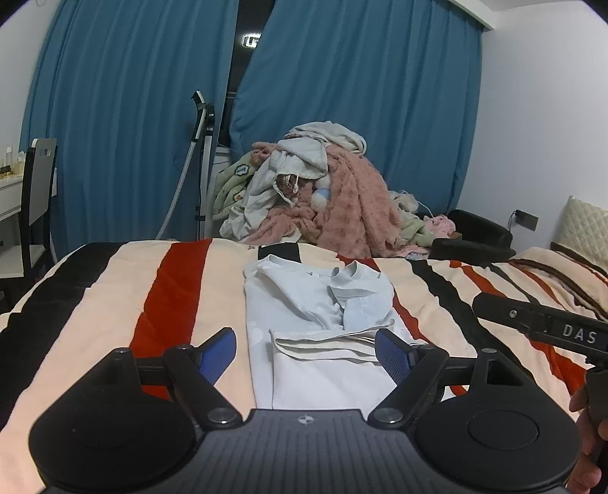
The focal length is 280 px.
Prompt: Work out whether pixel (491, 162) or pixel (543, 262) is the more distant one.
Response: pixel (491, 162)

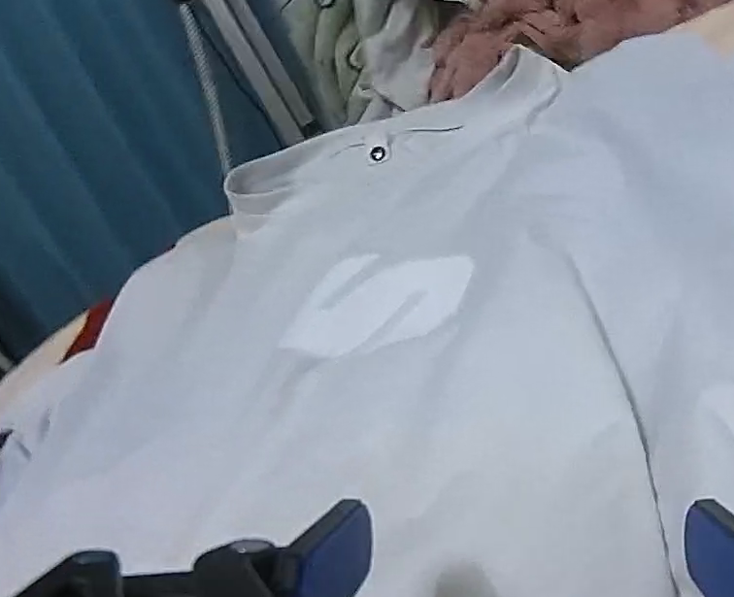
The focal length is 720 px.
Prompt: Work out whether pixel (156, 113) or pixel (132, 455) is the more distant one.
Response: pixel (156, 113)

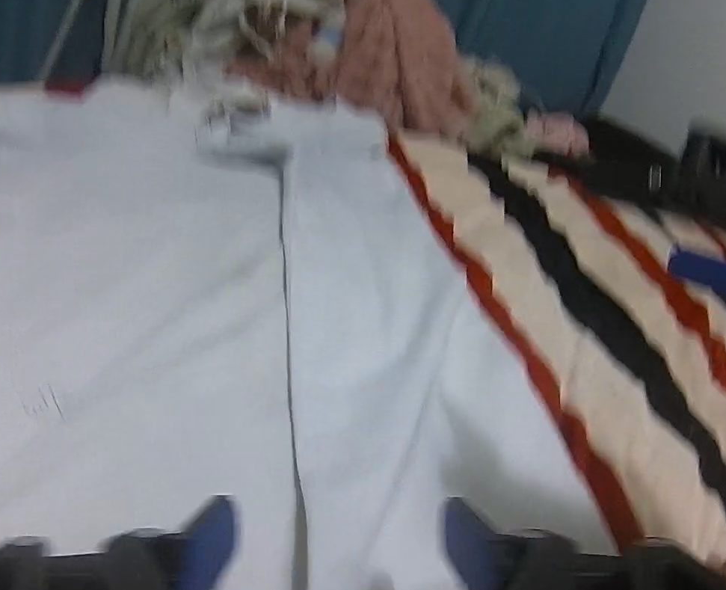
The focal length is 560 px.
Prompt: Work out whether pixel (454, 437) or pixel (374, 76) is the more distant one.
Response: pixel (374, 76)

